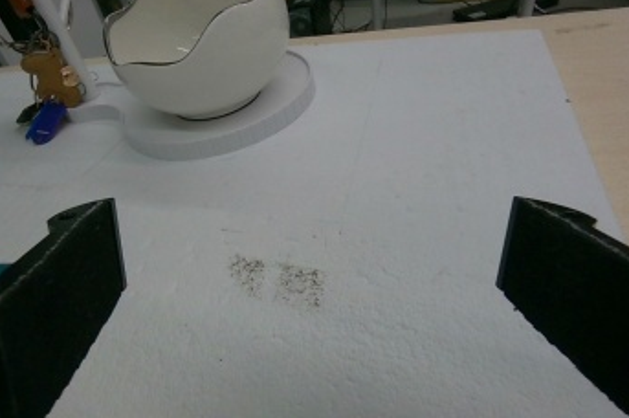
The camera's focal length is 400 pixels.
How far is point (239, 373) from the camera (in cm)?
16.0
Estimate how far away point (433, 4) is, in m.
2.21
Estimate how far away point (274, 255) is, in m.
0.20
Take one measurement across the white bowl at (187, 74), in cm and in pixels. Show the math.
Actual span ≈ 12.9 cm
Opposite edges: (107, 48), (285, 48)
Apparent span = 285 - 107 = 178 px
